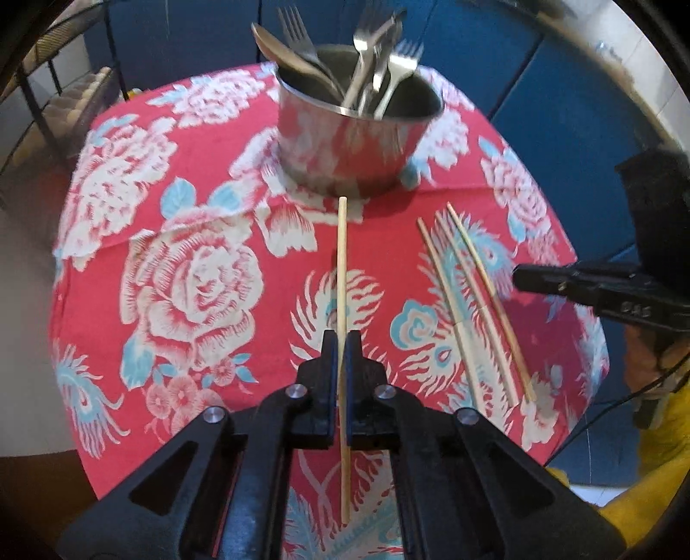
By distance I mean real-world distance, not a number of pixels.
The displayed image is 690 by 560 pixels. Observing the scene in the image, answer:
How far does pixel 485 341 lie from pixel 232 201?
21.9 centimetres

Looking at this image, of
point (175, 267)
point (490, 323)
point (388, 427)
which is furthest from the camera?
point (490, 323)

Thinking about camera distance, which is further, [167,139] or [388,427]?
[167,139]

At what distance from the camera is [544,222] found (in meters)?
0.250

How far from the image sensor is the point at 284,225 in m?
0.182

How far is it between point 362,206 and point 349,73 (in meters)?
0.124

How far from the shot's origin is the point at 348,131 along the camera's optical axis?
0.452 ft

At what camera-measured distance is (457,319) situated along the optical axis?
0.586 feet

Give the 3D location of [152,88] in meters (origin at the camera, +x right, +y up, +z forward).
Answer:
(-0.827, 0.818, 0.714)

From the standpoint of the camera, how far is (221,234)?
6.72 inches

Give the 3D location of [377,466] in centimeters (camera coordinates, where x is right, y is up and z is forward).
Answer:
(2.3, -11.9, 13.2)

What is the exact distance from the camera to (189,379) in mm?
132

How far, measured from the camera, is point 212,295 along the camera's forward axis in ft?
0.507

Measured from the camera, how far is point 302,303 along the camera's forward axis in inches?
6.45

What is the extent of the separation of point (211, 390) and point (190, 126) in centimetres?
24.5

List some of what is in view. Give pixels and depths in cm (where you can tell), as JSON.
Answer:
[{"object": "red floral tablecloth", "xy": [194, 280], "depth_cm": 15.5}, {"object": "steel pot", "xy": [345, 142], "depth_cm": 14.7}, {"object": "black wire rack", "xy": [56, 108]}]

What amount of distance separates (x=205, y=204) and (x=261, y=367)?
12.6cm

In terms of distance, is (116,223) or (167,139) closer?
(116,223)
